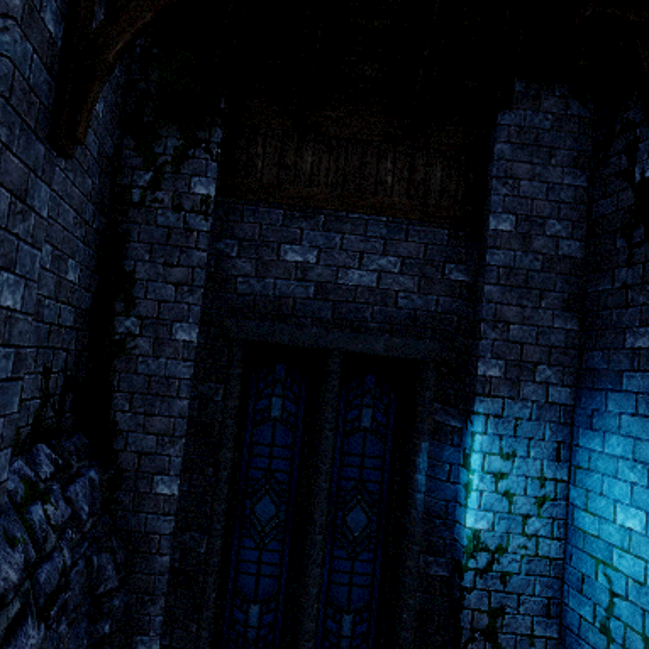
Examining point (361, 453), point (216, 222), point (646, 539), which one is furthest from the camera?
point (361, 453)

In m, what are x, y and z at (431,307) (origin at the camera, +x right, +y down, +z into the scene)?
(1.07, -0.18, 5.96)

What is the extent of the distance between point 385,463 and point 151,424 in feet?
8.52

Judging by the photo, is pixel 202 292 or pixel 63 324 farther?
pixel 202 292

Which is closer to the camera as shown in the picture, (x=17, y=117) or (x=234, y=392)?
(x=17, y=117)

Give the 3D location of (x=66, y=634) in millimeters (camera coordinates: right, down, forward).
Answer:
(-1901, 2278, 3776)

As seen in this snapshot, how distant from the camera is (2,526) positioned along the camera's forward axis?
2.75 metres

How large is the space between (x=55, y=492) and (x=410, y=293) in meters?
3.91

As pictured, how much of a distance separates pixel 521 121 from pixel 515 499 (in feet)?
12.6

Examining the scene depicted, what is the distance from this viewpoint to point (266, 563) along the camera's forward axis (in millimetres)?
5836

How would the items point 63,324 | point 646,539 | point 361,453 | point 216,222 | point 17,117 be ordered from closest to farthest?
point 17,117, point 63,324, point 646,539, point 216,222, point 361,453

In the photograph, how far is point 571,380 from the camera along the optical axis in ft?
19.2

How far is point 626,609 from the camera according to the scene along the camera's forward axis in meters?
5.05

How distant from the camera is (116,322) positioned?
5.10 meters

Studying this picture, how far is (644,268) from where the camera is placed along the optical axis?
5.29m

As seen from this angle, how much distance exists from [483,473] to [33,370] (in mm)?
4280

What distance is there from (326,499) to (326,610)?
136cm

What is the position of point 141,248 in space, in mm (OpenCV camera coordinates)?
(-1849, -761, 5194)

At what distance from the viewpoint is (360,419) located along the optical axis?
611 cm

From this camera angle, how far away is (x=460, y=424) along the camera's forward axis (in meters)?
5.93

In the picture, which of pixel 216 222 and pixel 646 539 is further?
pixel 216 222

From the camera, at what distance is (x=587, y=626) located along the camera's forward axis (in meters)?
5.48

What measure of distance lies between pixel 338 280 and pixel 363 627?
3719 mm
